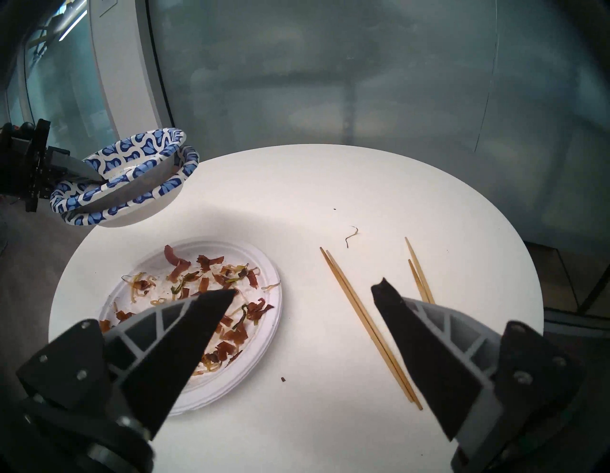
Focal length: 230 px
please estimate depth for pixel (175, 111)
109 cm.

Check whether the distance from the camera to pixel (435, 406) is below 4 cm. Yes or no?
No.

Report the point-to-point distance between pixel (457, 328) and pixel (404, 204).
44 cm.

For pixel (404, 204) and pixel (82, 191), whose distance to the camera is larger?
Pixel (404, 204).

